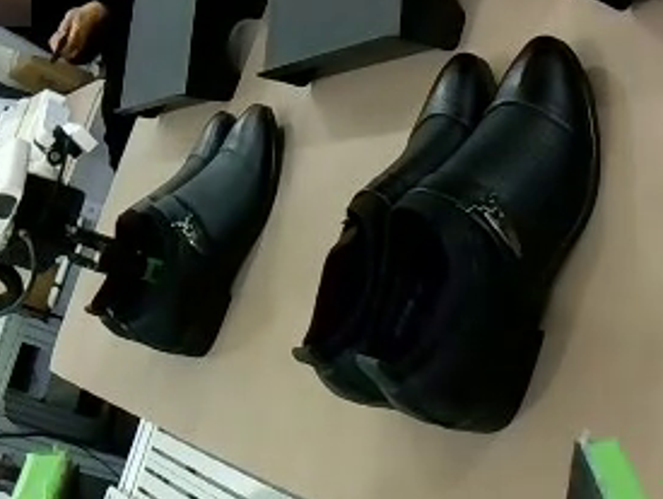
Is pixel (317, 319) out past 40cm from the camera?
yes
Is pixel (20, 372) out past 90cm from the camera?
yes
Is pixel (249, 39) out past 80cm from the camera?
yes
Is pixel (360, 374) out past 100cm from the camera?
no
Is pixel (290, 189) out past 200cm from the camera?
no
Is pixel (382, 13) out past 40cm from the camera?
yes
